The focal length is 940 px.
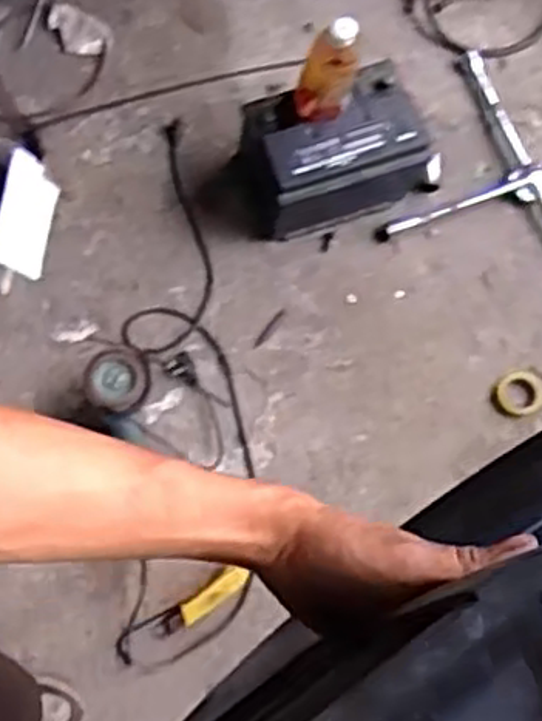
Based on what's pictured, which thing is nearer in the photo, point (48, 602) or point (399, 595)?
point (399, 595)

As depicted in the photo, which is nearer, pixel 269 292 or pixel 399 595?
pixel 399 595

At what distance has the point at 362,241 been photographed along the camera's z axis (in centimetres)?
166.2

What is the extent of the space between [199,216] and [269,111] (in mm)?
264

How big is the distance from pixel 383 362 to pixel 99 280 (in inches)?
19.42

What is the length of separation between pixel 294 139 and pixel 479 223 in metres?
0.407

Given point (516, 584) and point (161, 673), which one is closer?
point (516, 584)

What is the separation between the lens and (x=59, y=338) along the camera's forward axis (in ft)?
5.067

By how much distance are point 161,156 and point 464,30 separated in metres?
0.624

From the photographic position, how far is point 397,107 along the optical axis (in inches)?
60.72

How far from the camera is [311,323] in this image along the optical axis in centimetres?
161.5

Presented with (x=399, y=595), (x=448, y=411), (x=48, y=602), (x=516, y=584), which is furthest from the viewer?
(x=448, y=411)

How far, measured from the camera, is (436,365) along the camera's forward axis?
161.9 centimetres

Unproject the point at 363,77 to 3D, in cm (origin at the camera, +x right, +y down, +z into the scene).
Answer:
(14.0, -44.8, 153.3)

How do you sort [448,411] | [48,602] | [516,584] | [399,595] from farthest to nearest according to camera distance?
[448,411], [48,602], [399,595], [516,584]

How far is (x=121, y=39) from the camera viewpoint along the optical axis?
177.4 cm

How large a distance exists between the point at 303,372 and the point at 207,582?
38.3 cm

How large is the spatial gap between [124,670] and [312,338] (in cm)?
61.5

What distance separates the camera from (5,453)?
0.430 meters

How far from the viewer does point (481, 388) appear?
5.302 ft

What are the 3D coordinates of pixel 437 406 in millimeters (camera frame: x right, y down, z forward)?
(260, 74, 1585)

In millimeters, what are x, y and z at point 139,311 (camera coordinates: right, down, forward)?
(-223, -84, 1575)

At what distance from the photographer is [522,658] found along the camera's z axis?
0.405 m
